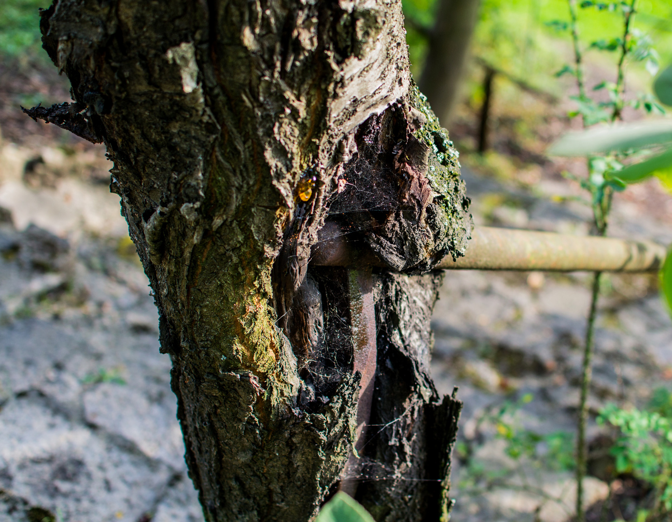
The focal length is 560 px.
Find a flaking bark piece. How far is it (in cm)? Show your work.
Location: (65, 118)
Edge pixels: (21, 107), (102, 140)
Apparent span = sqrt((102 - 21)^2 + (140 - 107)^2) = 87 px
Actual span: about 6.0 cm
Distance = focal length * actual span / apparent span = 560 * 6.0 / 87 = 38.6 cm
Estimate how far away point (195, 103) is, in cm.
35.6
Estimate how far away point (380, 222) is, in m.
0.44
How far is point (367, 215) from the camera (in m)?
0.44
